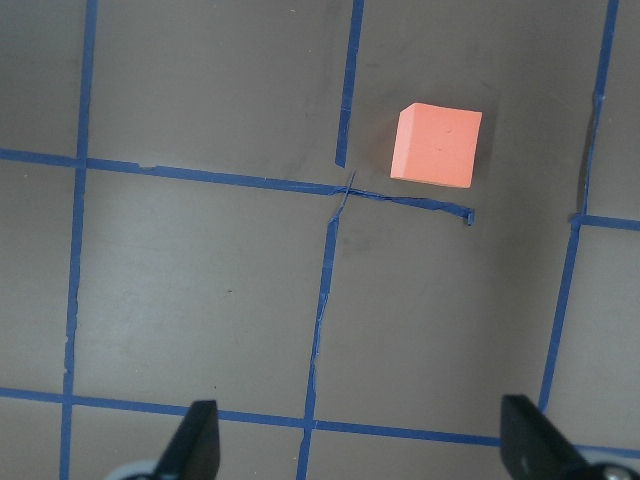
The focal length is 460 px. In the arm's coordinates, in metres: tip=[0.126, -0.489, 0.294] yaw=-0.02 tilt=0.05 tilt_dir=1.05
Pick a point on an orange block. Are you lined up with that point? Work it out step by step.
Orange block: pixel (436, 137)
Spot straight below the gripper: (329, 282)
Gap right in the picture ≈ 0.089 m
Gap up in the picture ≈ 0.130 m
Picture right, in the arm's axes = (cos(yaw), sin(yaw)) = (cos(-0.02), sin(-0.02)) = (1.000, -0.020)
Picture up, in the arm's axes = (-sin(yaw), cos(yaw)) = (0.020, 1.000)
Move = gap right × picture right + gap up × picture up = 0.089 × (1.000, -0.020) + 0.130 × (0.020, 1.000) = (0.092, 0.128) m
New position = tip + move = (0.126, -0.489) + (0.092, 0.128) = (0.218, -0.361) m
Length of the move = √(0.092² + 0.128²) = 0.158 m
Lined up (within 0.02 m)? 0.158 ≥ 0.02, so no
